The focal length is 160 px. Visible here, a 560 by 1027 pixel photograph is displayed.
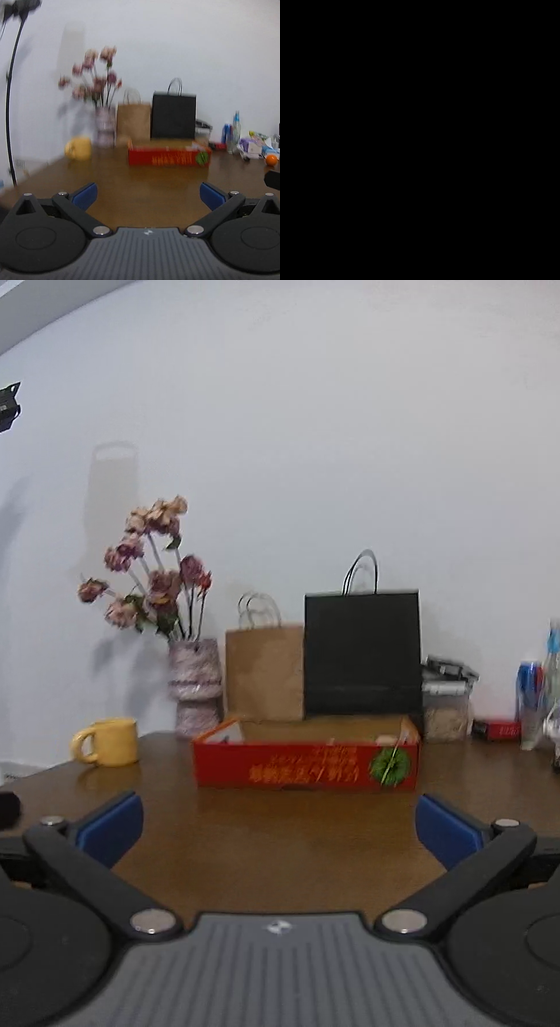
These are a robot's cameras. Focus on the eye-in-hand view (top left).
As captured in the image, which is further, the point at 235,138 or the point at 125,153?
the point at 235,138

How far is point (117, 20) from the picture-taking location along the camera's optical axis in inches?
36.13

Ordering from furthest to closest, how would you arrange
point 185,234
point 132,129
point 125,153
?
1. point 132,129
2. point 125,153
3. point 185,234

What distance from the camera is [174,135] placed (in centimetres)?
91.8

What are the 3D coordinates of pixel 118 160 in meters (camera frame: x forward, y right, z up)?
(0.661, -0.091, -0.086)

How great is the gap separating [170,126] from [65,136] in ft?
2.385

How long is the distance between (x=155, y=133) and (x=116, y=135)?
0.260 meters

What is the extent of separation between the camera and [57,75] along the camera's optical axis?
0.996 metres

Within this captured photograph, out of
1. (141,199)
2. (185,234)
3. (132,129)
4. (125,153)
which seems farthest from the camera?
(132,129)

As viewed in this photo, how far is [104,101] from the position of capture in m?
1.009

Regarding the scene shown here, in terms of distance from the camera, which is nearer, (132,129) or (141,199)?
(141,199)

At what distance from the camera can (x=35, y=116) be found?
1.049m

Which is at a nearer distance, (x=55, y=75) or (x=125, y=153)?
(x=125, y=153)

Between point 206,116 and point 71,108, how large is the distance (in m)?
0.920

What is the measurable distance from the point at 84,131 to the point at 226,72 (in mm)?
1076

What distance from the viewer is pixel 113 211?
306 mm

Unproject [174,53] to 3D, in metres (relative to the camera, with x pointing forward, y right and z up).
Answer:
(0.945, 0.221, 0.581)

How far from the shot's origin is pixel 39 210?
0.067 meters

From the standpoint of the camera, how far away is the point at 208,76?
0.958 meters

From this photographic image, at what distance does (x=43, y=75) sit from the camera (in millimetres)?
998

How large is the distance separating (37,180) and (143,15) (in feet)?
3.862

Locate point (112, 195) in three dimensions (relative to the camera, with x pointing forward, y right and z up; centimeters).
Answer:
(37.5, -6.7, -13.5)

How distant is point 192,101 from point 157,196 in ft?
2.230
